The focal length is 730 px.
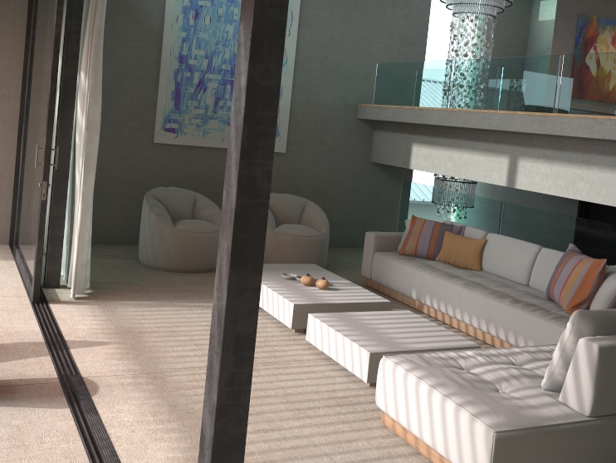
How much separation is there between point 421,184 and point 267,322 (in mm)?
4401

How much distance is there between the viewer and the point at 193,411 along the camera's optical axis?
423 centimetres

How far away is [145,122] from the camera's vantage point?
339 inches

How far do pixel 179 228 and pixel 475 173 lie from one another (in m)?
3.26

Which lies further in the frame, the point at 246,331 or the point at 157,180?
the point at 157,180

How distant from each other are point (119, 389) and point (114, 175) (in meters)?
4.56

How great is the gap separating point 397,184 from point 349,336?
5.47 metres

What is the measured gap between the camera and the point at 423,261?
24.2ft

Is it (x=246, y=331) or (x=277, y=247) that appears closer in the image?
(x=246, y=331)

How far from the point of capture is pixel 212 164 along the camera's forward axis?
29.7 ft

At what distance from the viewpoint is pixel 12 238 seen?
8.21m

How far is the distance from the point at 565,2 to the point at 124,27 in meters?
6.35

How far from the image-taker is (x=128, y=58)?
8382 millimetres

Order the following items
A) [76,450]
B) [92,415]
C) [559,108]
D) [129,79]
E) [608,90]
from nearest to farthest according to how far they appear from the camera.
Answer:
1. [76,450]
2. [92,415]
3. [608,90]
4. [559,108]
5. [129,79]

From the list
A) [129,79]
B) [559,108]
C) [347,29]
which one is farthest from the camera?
[347,29]

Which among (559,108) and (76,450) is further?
(559,108)

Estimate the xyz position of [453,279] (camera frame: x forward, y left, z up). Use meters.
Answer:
(6.57, -1.29, -0.42)

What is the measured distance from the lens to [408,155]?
9221 millimetres

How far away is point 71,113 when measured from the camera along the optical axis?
6298mm

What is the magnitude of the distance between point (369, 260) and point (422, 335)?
2.48 m

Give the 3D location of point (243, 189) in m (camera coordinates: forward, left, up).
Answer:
(2.42, 0.21, 0.14)

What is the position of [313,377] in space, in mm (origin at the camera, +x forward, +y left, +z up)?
(4956, -36, -955)

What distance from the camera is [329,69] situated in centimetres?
953
